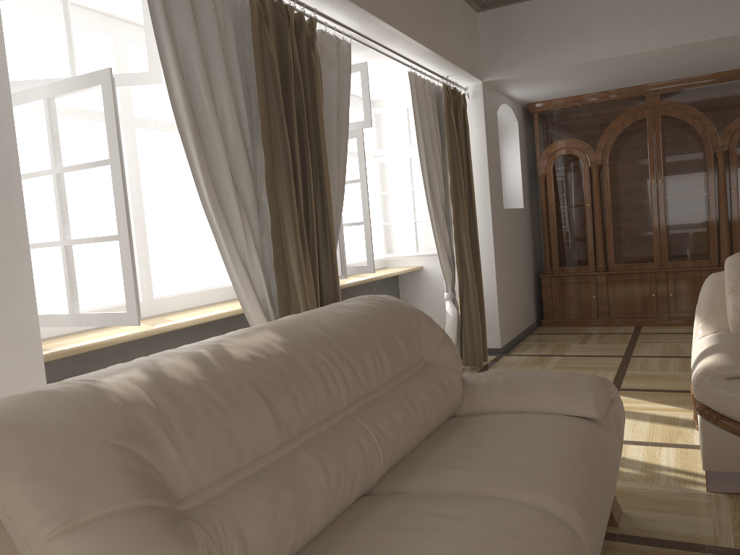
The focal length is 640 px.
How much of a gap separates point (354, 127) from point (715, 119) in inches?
145

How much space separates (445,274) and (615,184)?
2.45 metres

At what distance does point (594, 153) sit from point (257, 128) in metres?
4.49

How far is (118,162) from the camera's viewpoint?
89.1 inches

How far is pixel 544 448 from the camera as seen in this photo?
6.10ft

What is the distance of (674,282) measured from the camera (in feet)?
20.0

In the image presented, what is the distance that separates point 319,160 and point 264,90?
46 centimetres

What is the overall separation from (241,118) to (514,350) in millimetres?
3707

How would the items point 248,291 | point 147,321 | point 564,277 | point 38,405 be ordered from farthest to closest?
1. point 564,277
2. point 147,321
3. point 248,291
4. point 38,405

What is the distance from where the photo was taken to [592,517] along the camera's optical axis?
162 centimetres

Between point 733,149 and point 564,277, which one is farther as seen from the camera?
point 564,277

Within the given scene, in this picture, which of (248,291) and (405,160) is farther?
(405,160)

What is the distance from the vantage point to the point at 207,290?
367 centimetres

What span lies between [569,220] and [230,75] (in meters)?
4.67

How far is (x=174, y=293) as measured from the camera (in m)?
3.45

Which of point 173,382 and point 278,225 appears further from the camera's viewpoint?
point 278,225

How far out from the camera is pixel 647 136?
609cm

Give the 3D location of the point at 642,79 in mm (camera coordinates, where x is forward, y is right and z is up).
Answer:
(5804, 2464, 1790)

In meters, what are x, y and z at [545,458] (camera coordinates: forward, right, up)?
(1.79, 0.49, -0.50)

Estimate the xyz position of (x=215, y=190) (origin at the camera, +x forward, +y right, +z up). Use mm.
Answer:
(2562, -617, 348)

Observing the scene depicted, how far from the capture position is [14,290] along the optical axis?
6.94 feet

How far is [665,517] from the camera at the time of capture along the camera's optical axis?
238 centimetres

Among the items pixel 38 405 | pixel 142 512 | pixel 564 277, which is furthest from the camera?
pixel 564 277
